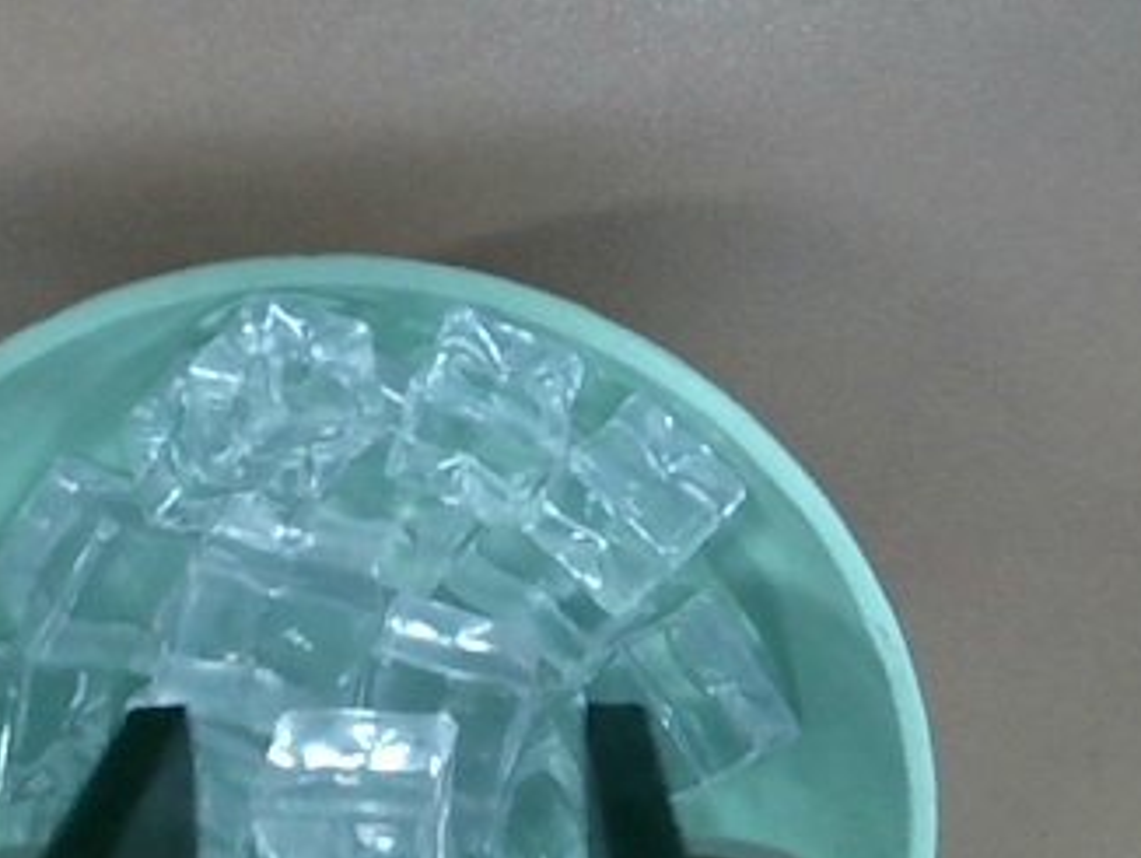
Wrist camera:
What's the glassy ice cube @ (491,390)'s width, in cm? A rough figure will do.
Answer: About 2 centimetres.
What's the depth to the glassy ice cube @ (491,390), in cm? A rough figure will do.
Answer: About 18 centimetres.
